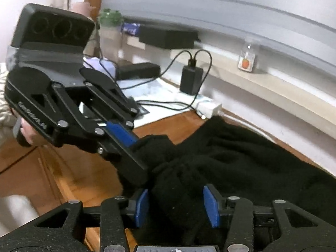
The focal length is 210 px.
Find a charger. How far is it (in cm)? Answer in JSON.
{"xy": [191, 79], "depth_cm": 47.9}
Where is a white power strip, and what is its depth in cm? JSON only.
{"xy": [209, 108], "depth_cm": 46.3}
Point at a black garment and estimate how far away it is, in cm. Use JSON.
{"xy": [257, 164], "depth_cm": 33.3}
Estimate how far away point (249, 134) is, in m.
0.36
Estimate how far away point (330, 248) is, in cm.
4.7
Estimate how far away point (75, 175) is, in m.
0.28
